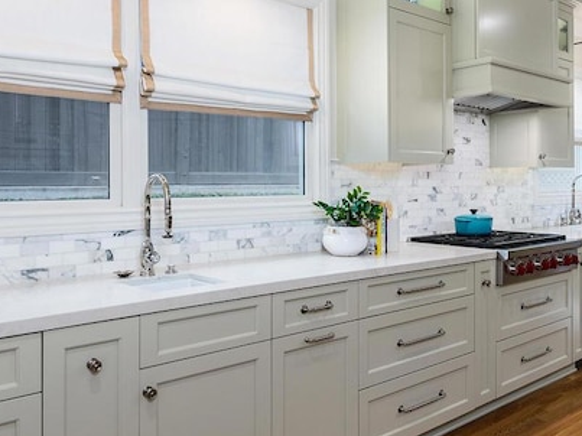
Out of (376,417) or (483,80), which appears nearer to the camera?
(376,417)

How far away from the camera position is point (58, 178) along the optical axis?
2.48m

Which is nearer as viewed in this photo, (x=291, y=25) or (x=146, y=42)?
(x=146, y=42)

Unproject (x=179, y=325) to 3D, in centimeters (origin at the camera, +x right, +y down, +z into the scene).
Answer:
(-36, 35, 198)

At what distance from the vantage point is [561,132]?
164 inches

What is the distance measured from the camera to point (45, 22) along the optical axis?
7.70 feet

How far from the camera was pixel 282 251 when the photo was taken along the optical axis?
10.0 feet

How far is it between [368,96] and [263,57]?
0.59 meters

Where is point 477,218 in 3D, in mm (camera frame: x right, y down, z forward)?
(1178, 5, 3700)

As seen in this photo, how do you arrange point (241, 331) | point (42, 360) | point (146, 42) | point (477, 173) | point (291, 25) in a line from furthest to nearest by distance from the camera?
point (477, 173), point (291, 25), point (146, 42), point (241, 331), point (42, 360)

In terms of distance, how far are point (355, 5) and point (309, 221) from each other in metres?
1.19

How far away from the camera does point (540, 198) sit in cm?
467

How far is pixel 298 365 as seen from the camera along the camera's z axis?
7.54 feet

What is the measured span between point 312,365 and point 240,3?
5.71ft

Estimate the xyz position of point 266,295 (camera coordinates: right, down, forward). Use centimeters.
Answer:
(-9, 28, 219)

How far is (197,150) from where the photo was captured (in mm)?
2849

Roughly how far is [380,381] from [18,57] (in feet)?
6.33

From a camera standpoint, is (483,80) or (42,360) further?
(483,80)

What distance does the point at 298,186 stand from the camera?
3215mm

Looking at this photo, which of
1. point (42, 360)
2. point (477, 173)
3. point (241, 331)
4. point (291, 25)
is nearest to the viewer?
point (42, 360)

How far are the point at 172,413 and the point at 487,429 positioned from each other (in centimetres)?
181

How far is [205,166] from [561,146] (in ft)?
8.89

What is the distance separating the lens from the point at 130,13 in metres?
2.56
